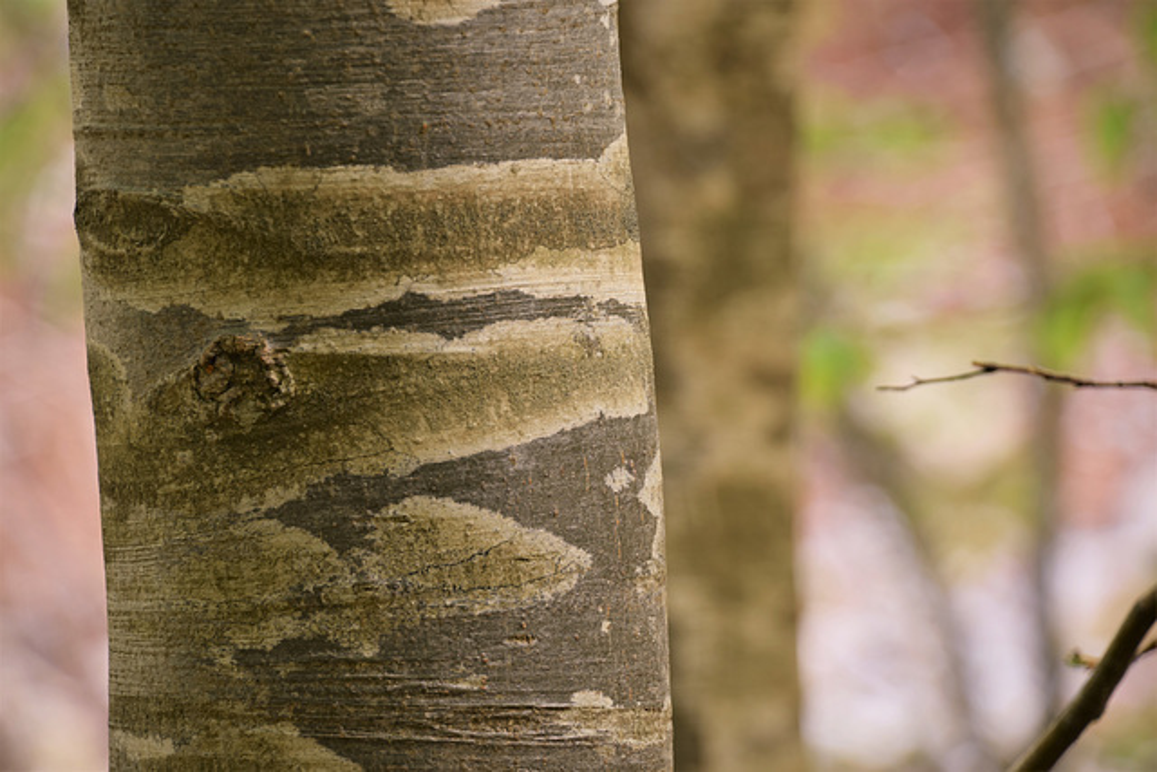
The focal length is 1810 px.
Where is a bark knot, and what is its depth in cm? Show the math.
Position in the image: (243, 378)
Edge pixels: (197, 362), (291, 395)
Size in pixels = √((291 − 197)² + (395 − 362)²) = 100 px
True size ≈ 3.0 cm
Distance from the camera = focal length × true size ÷ size in pixels = 1810 × 3.0 ÷ 100 = 54.3 cm
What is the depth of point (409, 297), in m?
0.55
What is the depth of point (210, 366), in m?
0.55
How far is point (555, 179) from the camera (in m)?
0.56
